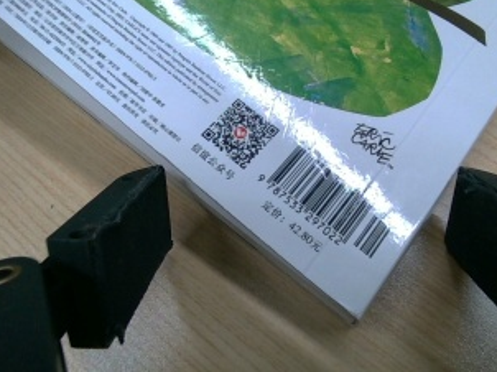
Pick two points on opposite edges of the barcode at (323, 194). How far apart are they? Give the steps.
Actual size: about 3.3 cm
Endpoints: (284, 163), (382, 240)
Size in pixels = sqrt((382 - 284)^2 + (240 - 163)^2) = 125 px
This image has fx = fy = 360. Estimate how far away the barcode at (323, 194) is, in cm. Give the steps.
Distance = focal length * actual size / size in pixels = 360 * 3.3 / 125 = 9.5 cm
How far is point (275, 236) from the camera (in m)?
0.092
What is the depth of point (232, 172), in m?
0.097
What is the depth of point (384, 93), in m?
0.105
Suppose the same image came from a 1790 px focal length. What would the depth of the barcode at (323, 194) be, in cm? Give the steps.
Distance = focal length * actual size / size in pixels = 1790 * 3.3 / 125 = 47.3 cm
